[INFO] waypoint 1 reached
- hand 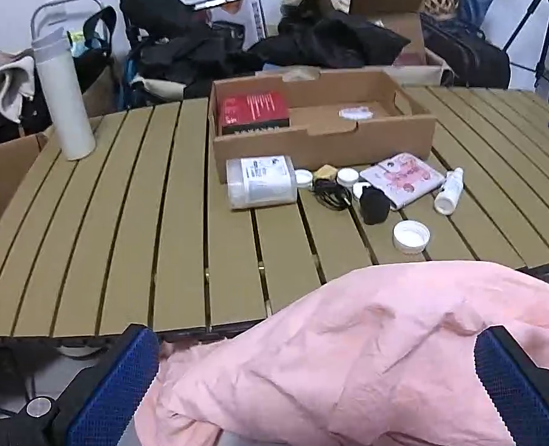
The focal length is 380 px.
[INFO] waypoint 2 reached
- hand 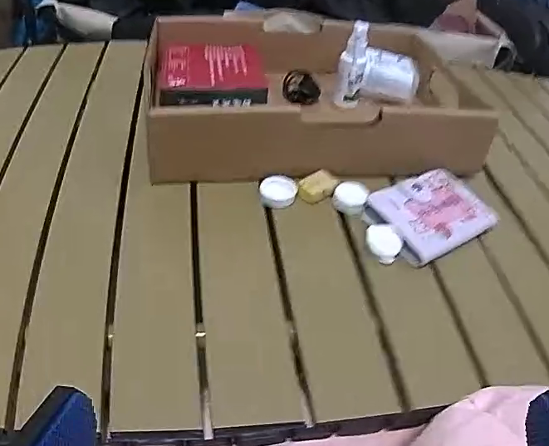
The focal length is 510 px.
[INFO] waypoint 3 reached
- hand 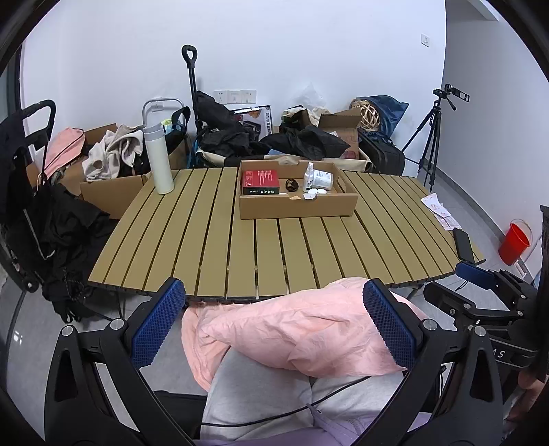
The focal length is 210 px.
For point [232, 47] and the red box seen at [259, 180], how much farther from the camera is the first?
10.5 inches
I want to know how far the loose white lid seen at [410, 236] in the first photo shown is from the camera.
15.3 inches
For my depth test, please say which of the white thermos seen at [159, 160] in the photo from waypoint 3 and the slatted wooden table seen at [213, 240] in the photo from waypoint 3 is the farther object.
the white thermos
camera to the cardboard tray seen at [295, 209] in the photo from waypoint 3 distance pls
20.8 inches
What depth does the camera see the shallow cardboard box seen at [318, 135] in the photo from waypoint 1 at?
18.5 inches
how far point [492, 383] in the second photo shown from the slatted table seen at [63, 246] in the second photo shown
12.4 inches
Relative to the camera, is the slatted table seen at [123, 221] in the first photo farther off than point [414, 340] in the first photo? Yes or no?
yes
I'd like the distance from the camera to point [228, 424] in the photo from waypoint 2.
10.6 inches
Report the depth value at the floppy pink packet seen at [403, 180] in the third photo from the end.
18.1 inches
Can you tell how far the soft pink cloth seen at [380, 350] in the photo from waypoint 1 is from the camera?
8.7 inches
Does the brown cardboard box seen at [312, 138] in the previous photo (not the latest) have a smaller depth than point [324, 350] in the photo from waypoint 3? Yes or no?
no
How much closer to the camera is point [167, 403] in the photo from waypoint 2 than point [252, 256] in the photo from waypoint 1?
4.9 inches
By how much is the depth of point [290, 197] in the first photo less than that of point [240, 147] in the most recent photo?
14.9 inches
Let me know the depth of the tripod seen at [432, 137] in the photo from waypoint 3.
42.1 inches
